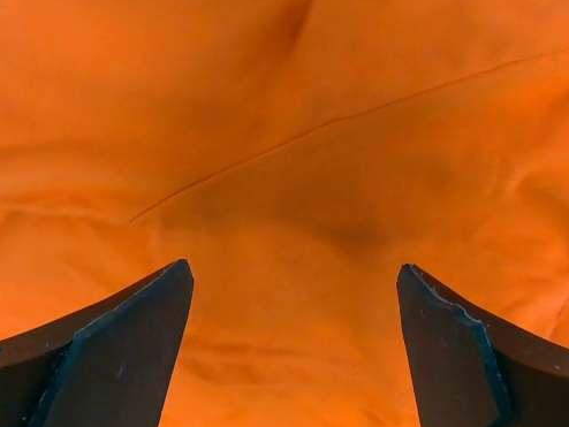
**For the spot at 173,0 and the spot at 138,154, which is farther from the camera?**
the spot at 138,154

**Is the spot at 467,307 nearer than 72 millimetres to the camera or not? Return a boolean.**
false

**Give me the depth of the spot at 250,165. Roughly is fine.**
~162 millimetres

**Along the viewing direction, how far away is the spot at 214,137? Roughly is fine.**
~165 millimetres

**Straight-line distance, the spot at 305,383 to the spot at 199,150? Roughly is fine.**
~120 millimetres

